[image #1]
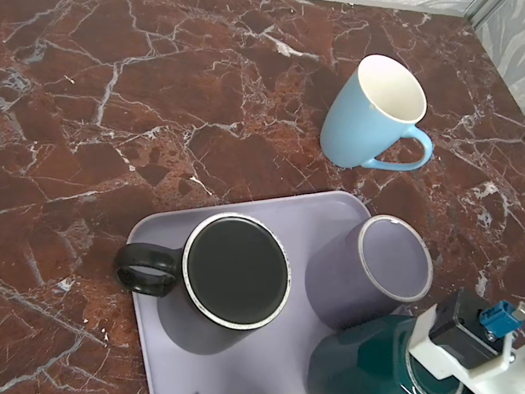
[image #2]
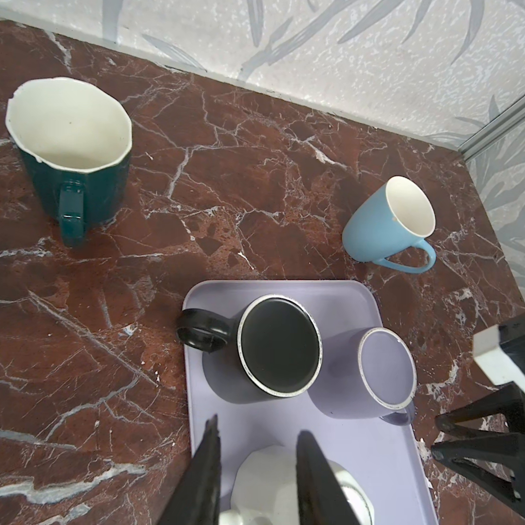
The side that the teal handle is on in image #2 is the left.
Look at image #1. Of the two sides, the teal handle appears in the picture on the right.
